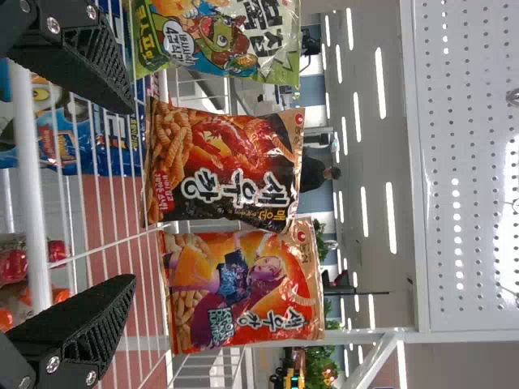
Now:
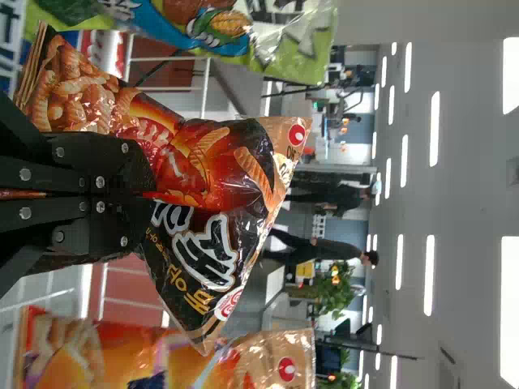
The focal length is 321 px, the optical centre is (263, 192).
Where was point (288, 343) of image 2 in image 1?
[300, 224]
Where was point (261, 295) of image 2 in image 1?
hidden
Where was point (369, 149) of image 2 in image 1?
[323, 110]
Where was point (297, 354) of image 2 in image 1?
[305, 229]
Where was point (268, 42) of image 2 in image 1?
[266, 66]
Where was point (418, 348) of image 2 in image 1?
[389, 283]
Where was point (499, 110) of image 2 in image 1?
hidden
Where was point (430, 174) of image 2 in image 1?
[381, 127]
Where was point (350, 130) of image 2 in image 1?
[303, 93]
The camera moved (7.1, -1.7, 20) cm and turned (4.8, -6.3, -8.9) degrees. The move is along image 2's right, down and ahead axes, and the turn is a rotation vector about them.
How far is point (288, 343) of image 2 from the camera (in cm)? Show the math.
In image 1: (300, 224)
Lens distortion: small
Without the rotation = (300, 224) rotated by (-4.8, 6.3, 8.9) degrees = (329, 261)
Parallax in y = 261 - 343 = -82 px
Pixels from centre = 261 - 192 = 69 px
Depth = (focal length × move down - pixels from centre × move ahead) / parallax = (321 × (-1.7) - 69 × 20) / (-82) = (-545.7 - 1380) / (-82) = -1925.7 / (-82) = 23.5 cm
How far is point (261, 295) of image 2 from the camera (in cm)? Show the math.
In image 1: hidden, so can't triangulate
Depth ≈ 545.1 cm
